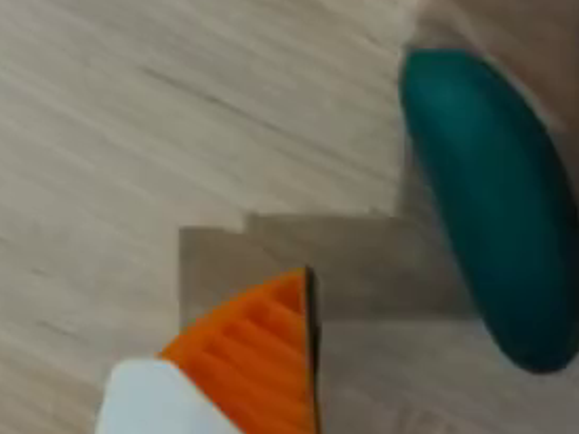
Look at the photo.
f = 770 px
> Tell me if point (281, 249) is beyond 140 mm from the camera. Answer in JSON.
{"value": true}
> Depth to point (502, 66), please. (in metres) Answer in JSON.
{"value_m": 0.201}
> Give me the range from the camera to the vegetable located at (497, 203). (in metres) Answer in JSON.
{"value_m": 0.179}
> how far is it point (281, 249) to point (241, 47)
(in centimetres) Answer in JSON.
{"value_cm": 5.5}
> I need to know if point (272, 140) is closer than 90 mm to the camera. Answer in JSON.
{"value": false}
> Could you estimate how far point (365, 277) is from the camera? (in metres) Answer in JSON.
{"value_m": 0.218}
